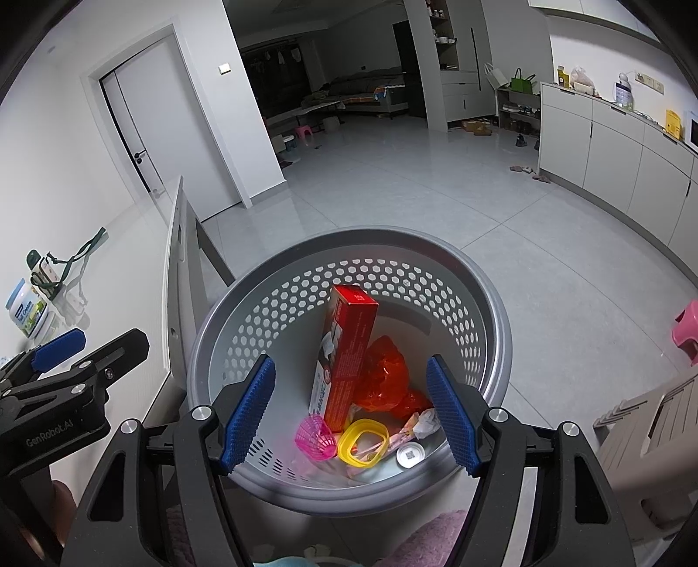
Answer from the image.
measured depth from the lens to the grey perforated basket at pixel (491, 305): 7 inches
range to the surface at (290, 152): 130 inches
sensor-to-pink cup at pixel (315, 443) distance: 12 inches
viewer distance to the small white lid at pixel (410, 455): 13 inches
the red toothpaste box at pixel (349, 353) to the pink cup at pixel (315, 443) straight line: 5 inches
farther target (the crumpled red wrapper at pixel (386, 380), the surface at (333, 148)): The surface at (333, 148)
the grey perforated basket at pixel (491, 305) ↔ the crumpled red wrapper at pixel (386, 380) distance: 7 inches
